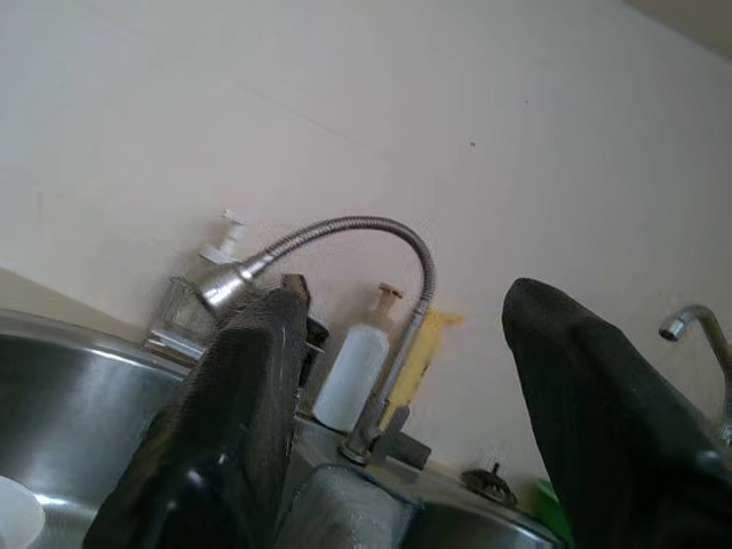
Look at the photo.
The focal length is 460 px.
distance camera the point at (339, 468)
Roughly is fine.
Depth: 18 in.
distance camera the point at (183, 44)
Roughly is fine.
Depth: 24 in.
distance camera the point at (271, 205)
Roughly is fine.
Depth: 25 in.
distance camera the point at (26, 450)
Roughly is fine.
Depth: 17 in.
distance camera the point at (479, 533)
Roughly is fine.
Depth: 21 in.
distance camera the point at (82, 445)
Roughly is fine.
Depth: 18 in.
